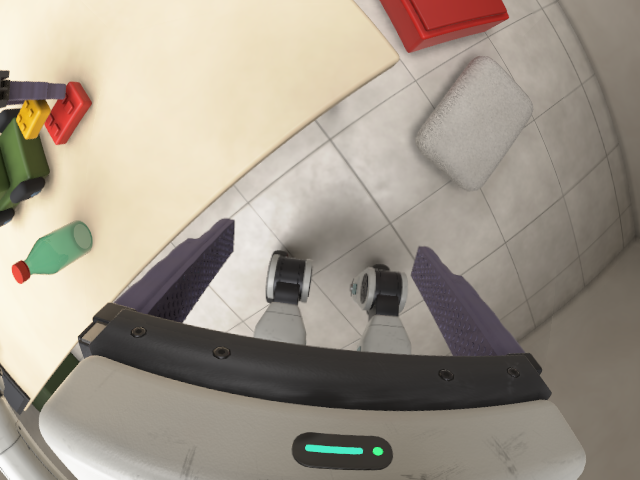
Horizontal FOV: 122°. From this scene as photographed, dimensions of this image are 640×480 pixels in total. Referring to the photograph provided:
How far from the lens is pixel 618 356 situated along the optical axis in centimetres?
83.2

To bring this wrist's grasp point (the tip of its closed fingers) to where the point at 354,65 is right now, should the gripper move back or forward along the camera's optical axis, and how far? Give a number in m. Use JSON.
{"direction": "forward", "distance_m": 0.142}

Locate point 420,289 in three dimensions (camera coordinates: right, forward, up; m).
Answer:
(0.066, 0.189, -0.033)

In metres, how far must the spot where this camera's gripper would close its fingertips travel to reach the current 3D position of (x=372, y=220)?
0.985

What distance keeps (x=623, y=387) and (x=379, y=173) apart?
57.68 inches

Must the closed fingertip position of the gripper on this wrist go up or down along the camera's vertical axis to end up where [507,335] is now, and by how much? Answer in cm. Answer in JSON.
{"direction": "down", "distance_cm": 3.5}

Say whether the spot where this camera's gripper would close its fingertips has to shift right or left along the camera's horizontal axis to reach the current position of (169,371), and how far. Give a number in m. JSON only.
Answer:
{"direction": "left", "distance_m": 0.038}

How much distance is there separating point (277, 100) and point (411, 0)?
0.723 metres

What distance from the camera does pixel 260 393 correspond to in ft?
0.193

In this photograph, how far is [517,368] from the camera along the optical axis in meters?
0.073

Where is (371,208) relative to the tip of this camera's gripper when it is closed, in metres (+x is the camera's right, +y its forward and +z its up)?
(0.195, 0.944, 0.128)

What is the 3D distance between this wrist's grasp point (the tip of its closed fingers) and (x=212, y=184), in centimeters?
27.0

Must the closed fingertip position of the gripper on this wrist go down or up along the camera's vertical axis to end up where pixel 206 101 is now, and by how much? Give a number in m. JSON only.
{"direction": "up", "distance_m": 0.198}

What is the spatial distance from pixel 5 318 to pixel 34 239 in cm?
44.2

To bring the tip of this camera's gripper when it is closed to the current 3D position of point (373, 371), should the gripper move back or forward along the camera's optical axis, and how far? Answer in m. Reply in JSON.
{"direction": "back", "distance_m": 0.138}

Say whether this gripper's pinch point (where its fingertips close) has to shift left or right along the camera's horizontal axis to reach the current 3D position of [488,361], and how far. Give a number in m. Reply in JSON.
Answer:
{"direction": "right", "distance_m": 0.047}

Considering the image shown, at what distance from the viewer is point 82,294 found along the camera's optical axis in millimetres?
487

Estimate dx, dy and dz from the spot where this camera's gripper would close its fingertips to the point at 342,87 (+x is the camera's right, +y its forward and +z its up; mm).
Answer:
(26, 153, 206)

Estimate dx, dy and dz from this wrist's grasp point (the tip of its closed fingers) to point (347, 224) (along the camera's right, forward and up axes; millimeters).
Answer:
(104, 968, 67)

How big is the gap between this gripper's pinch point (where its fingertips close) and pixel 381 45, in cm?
30.6
